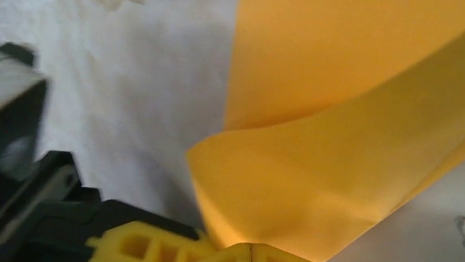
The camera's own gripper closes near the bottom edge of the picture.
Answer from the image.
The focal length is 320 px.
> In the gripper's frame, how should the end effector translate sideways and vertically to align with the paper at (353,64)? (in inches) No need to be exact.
Move the gripper 1 in to the right and 2 in up.
